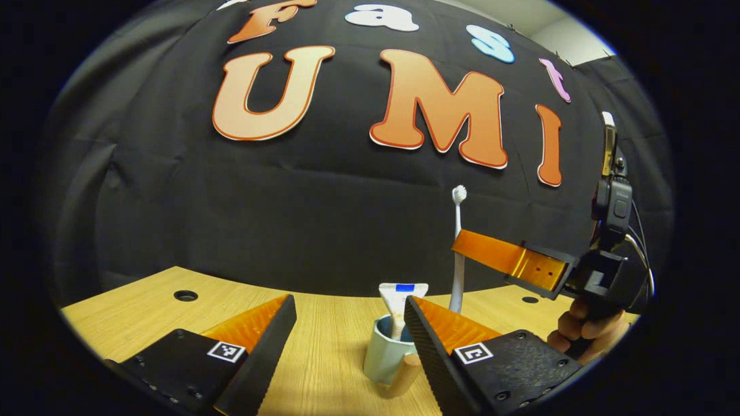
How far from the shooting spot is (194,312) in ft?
0.92

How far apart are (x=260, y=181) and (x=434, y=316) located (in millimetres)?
460

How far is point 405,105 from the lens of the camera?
458mm

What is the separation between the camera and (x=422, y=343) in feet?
0.32

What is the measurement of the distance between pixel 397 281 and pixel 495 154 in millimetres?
459

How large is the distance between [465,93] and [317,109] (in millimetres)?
402

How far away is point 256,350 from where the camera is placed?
67 mm

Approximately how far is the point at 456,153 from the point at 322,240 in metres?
0.40

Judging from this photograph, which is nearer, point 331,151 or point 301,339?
point 301,339

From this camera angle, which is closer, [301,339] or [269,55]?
[301,339]

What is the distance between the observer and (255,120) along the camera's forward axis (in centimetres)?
42.5

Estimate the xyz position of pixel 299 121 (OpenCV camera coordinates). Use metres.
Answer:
(-0.158, -0.224, 0.437)

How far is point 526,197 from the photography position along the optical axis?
52.0cm

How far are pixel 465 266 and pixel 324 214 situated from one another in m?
0.41

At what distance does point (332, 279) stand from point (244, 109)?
0.53 metres

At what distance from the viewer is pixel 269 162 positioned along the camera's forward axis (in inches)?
17.33

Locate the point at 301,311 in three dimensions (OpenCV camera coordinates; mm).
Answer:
(-144, 258, 404)

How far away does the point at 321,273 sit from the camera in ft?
1.58

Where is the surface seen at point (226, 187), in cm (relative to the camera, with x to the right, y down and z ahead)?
(-34.0, -5.6, 42.9)

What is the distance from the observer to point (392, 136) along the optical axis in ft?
1.51

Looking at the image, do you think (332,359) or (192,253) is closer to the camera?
(332,359)
